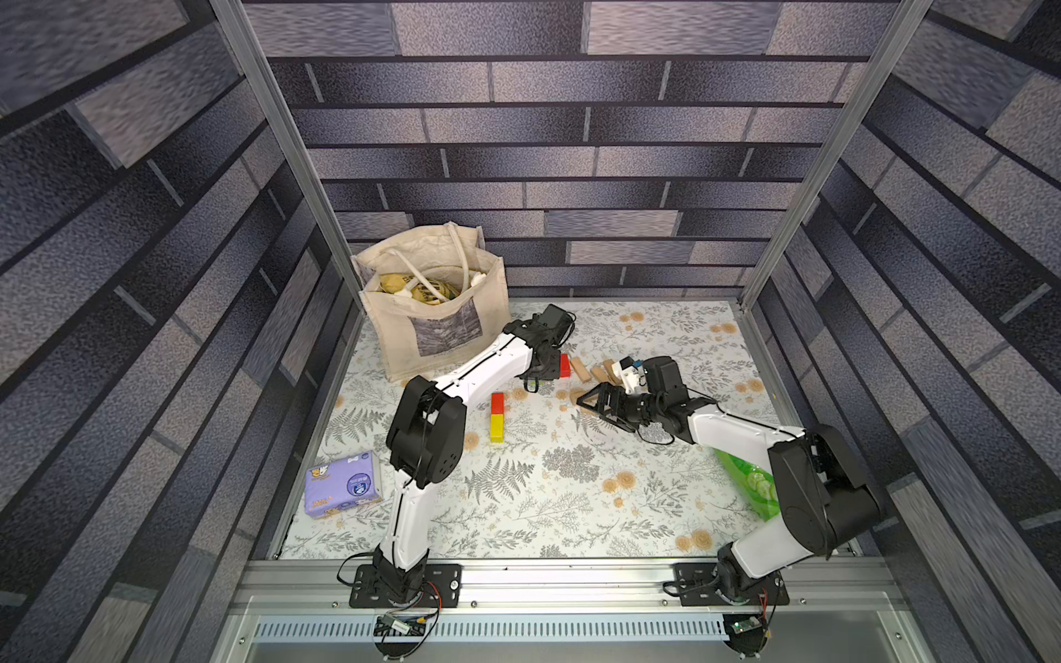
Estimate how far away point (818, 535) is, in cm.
45.5
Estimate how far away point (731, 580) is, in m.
0.665
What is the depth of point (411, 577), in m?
0.656
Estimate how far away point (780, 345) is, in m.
1.120
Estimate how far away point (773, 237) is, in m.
1.095
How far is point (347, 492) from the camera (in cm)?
81.1
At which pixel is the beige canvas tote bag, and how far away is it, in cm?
(431, 291), 91.0 cm
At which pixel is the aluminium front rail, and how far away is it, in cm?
(542, 584), 77.1 cm
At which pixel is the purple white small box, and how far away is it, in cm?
(353, 480), 82.6 cm
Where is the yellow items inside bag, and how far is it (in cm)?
(388, 283), 92.3 cm
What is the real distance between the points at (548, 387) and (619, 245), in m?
0.449
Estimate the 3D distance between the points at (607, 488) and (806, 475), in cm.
47.5
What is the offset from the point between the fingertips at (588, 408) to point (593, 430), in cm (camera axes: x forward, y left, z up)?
6.3, -2.0, -6.4
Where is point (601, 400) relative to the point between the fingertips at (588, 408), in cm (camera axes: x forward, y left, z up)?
-9.6, -1.3, 3.4
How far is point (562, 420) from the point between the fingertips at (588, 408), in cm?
11.2
